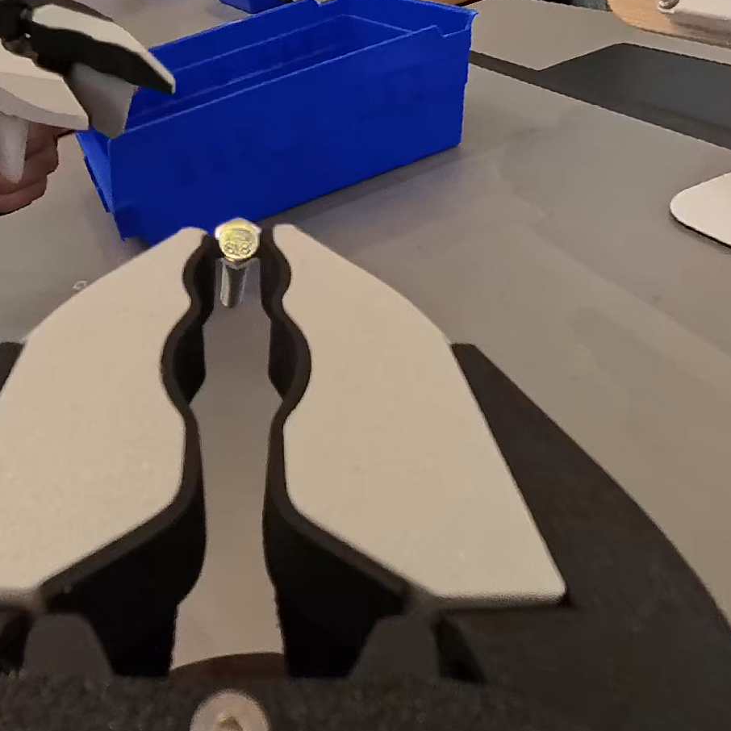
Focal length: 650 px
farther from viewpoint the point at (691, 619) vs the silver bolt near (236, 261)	silver bolt near (236, 261)
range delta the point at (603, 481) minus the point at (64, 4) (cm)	-21.6
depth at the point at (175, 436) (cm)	7.8
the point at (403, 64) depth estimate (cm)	45.6
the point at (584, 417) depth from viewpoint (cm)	31.6
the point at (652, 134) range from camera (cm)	50.8
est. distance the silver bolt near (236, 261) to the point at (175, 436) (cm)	6.3
